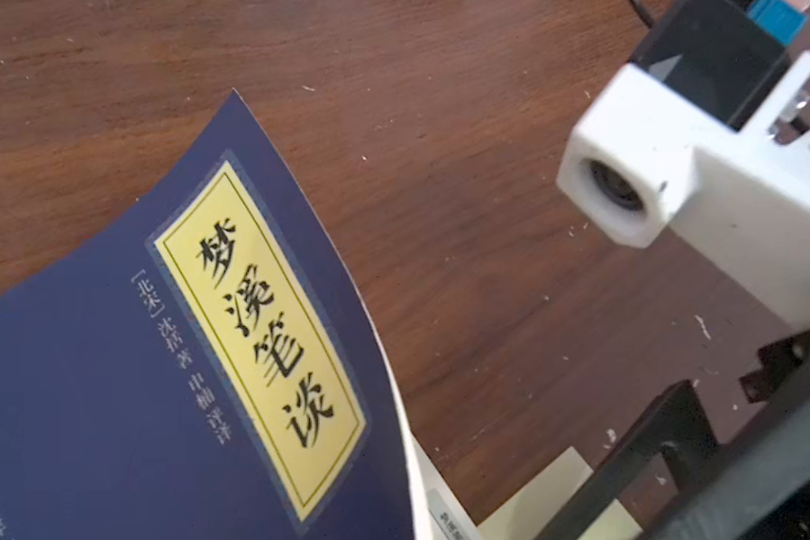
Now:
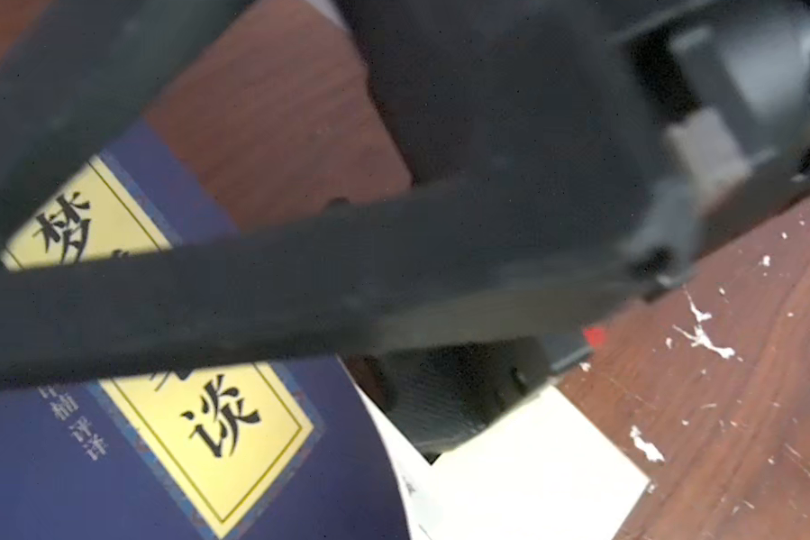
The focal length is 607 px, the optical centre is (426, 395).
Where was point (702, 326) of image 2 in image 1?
hidden
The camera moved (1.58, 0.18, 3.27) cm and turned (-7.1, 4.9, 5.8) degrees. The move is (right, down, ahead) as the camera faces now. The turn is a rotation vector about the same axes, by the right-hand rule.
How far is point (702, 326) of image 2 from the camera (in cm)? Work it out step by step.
Same point in image 1: hidden, so can't triangulate
Estimated depth ~ 22.6 cm
